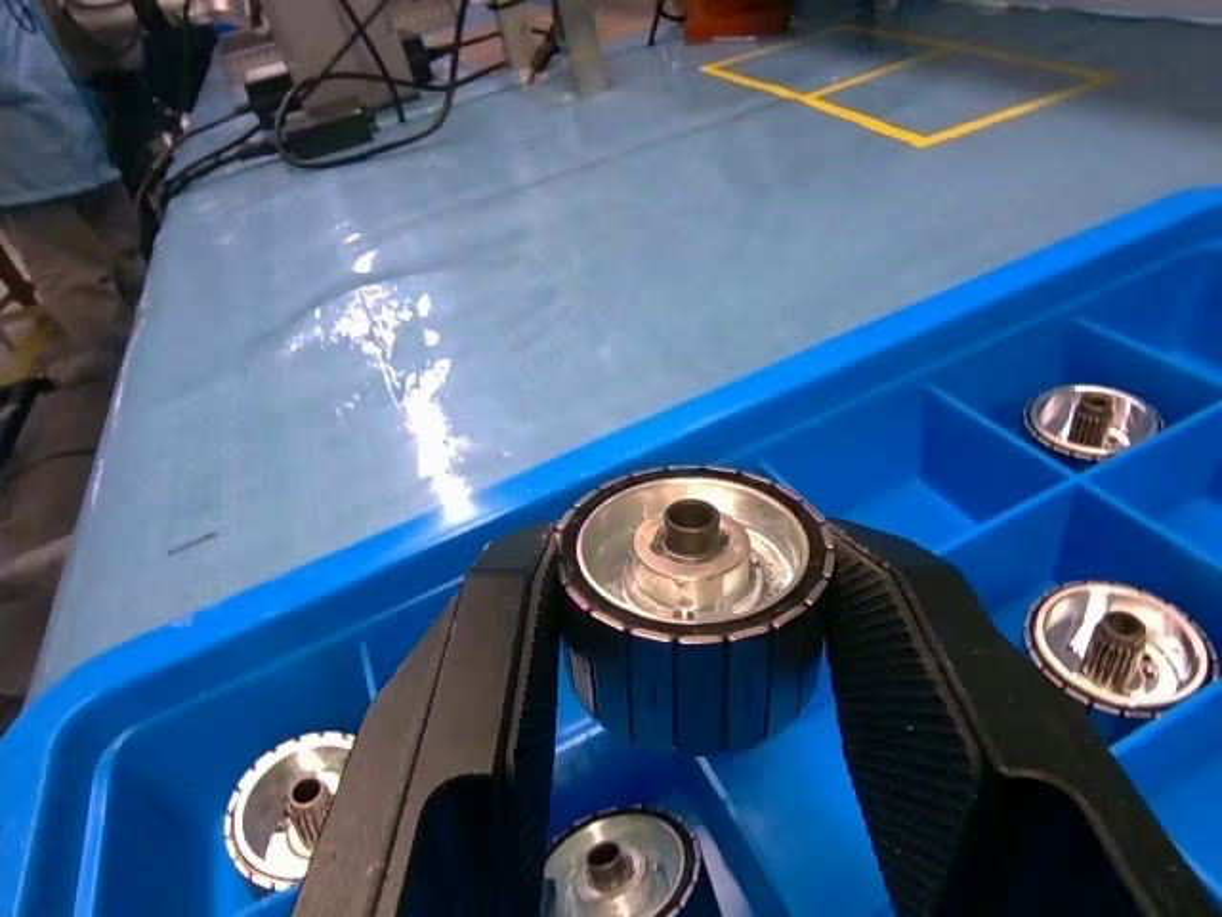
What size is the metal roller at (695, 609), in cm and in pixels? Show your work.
Actual span: about 3.6 cm
Edge pixels: (695, 469), (695, 753)
Span in the image = 753 - 469 = 284 px
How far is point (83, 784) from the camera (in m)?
0.14
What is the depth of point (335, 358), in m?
0.39
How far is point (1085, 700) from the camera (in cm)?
14.8
